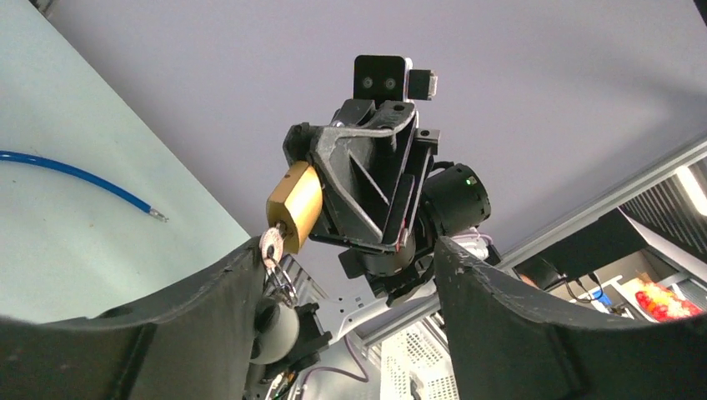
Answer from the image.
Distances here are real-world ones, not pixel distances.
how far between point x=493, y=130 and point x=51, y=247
Taking depth into account, point x=493, y=130 and point x=51, y=247 are 74.2 centimetres apart.
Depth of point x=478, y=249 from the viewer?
The distance from the camera to point x=478, y=249 is 49.1 centimetres.
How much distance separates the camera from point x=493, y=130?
The camera sees point x=493, y=130 at a depth of 72.3 centimetres.
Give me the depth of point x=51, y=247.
As far as I can tell, point x=51, y=247 is 44.0 centimetres from the camera.
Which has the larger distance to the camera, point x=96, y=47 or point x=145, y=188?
Of point x=96, y=47 and point x=145, y=188, the more remote from the camera is point x=96, y=47.
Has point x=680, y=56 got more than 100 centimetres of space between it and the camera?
No.
